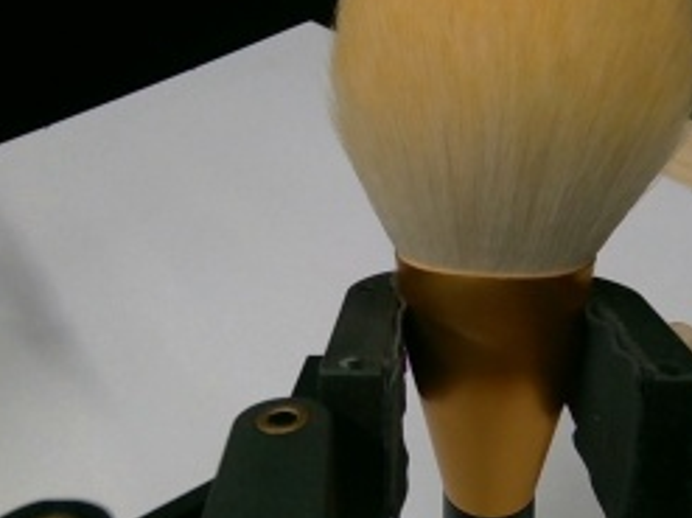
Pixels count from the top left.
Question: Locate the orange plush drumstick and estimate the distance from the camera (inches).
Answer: There isn't an orange plush drumstick in this view.

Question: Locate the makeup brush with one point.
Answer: 514,110

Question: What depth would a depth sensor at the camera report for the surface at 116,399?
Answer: The distance between the camera and the surface at 116,399 comes out to 11.5 inches.

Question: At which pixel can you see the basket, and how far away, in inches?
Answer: No basket in view, so I can't say.

